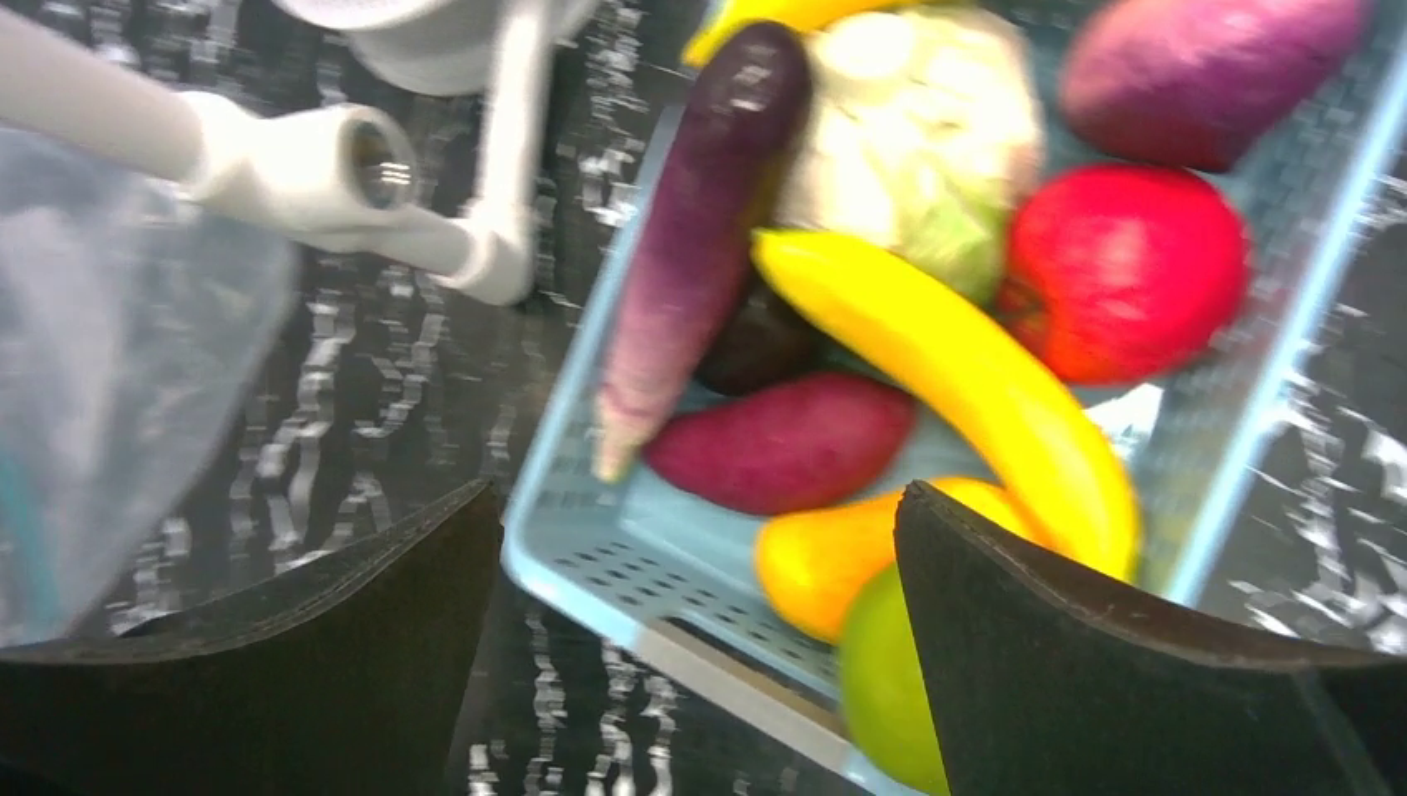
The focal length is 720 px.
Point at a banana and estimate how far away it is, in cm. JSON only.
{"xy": [861, 294], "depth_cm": 23.3}
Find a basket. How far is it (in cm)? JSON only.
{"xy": [632, 554], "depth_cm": 31.5}
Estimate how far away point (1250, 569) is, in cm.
26.5
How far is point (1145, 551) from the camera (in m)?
0.23
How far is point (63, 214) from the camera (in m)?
0.51
